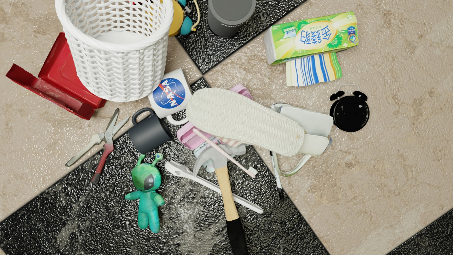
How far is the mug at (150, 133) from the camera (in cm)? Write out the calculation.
Endpoints: (137, 111), (157, 147)
Physical size ≈ 9.9 cm
Size in the image = √((157 - 137)² + (147 - 111)²) = 41 px
Focal length ≈ 320 px
Distance = focal length · physical size / size in the image = 320 · 9.9 / 41 = 77.3 cm
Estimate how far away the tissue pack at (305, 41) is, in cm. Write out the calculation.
Endpoints: (264, 46), (357, 29)
Physical size ≈ 21.8 cm
Size in the image = √((357 - 264)² + (46 - 29)²) = 95 px
Distance = focal length · physical size / size in the image = 320 · 21.8 / 95 = 73.4 cm
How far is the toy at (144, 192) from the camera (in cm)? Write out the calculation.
Endpoints: (142, 154), (144, 228)
Physical size ≈ 18.2 cm
Size in the image = √((144 - 142)² + (228 - 154)²) = 74 px
Distance = focal length · physical size / size in the image = 320 · 18.2 / 74 = 78.7 cm
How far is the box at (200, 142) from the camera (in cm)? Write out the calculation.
Endpoints: (248, 90), (248, 174)
Physical size ≈ 20.5 cm
Size in the image = 174 - 90 = 84 px
Distance = focal length · physical size / size in the image = 320 · 20.5 / 84 = 78.1 cm
